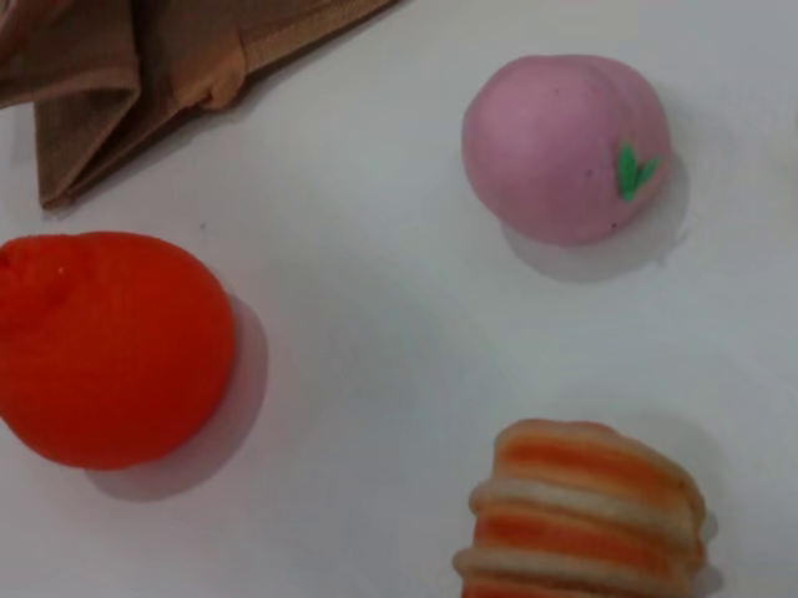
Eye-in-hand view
**Question:** Width of the pink ball @ column 561, row 142 please. Reply in plain English.
**Answer:** The width across the pink ball @ column 561, row 142 works out to 0.061 m.

**Question:** How far back from the lens is the round orange-red fruit @ column 107, row 348? Reply in plain English.
**Answer:** Measured from the camera, the round orange-red fruit @ column 107, row 348 is 0.229 m away.

**Question:** I'm wondering how far the pink ball @ column 561, row 142 is from the round orange-red fruit @ column 107, row 348. Reply in plain English.
**Answer:** Going straight from the round orange-red fruit @ column 107, row 348 to the pink ball @ column 561, row 142 covers 0.146 m.

